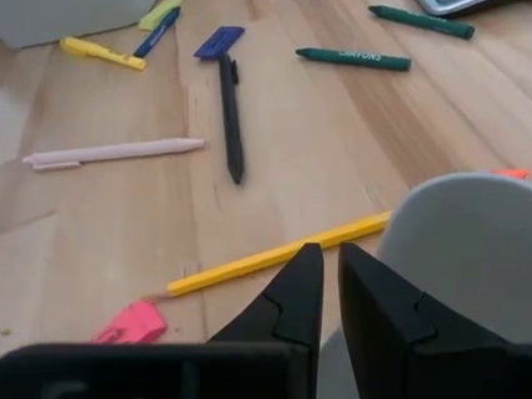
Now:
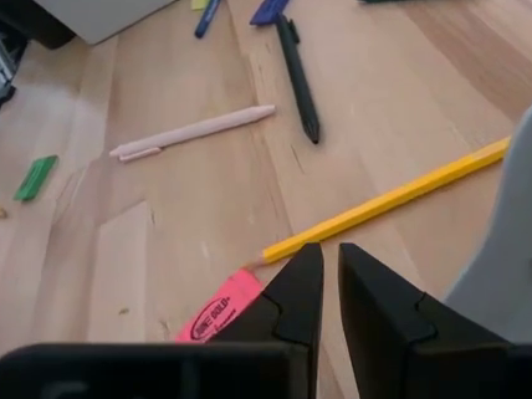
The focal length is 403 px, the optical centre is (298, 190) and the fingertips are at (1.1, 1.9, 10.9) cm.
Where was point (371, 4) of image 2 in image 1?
[309, 61]
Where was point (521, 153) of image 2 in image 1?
[399, 228]
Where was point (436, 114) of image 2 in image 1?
[350, 174]
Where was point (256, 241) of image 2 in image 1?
[160, 274]
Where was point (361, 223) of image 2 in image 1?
[270, 266]
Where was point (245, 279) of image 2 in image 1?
[146, 310]
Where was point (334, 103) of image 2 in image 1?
[261, 148]
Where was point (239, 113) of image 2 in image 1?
[168, 142]
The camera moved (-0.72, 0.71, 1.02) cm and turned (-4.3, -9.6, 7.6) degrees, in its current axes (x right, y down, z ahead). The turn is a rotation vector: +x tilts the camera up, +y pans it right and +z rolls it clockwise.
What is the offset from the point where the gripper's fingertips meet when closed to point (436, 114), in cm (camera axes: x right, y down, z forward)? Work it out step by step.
Match in image 1: (350, 174)
Lens distortion: small
Without the rotation = (350, 174) rotated by (4.3, 9.6, -7.6) degrees = (416, 131)
Shift in x = 416 - 436 = -20 px
Pixels from centre = 416 - 298 = 118 px
Depth = (focal length × move right - pixels from centre × move ahead) / shift = (403 × (-0.72) - 118 × 1.02) / (-20) = (-290.16 - 120.36) / (-20) = -410.52 / (-20) = 20.5 cm
Right of the camera = (x - centre x) × depth / focal length = (436 - 298) × 20.5 / 403 = 7.0 cm
Down from the camera = (y - centre y) × depth / focal length = (114 - 190) × 20.5 / 403 = -3.9 cm
Offset = (right, down, depth) - fingertips = (7.0, -3.9, 20.5) - (1.1, 1.9, 10.9) = (5.9, -5.8, 9.6) cm
Between the fingers? no
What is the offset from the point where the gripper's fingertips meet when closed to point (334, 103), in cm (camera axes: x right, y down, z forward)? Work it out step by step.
Match in image 1: (261, 148)
Lens distortion: small
Without the rotation = (261, 148) rotated by (4.3, 9.6, -7.6) degrees = (321, 118)
Shift in y = 118 - 103 = 15 px
Pixels from centre = 118 - 190 = -72 px
Depth = (focal length × move down - pixels from centre × move ahead) / shift = (403 × 0.71 - (-72) × 1.02) / 15 = (286.13 - (-73.44)) / 15 = 359.57 / 15 = 24.0 cm
Right of the camera = (x - centre x) × depth / focal length = (334 - 298) × 24.0 / 403 = 2.1 cm
Down from the camera = (y - centre y) × depth / focal length = (103 - 190) × 24.0 / 403 = -5.2 cm
Offset = (right, down, depth) - fingertips = (2.1, -5.2, 24.0) - (1.1, 1.9, 10.9) = (1.0, -7.1, 13.1) cm
Between the fingers? no
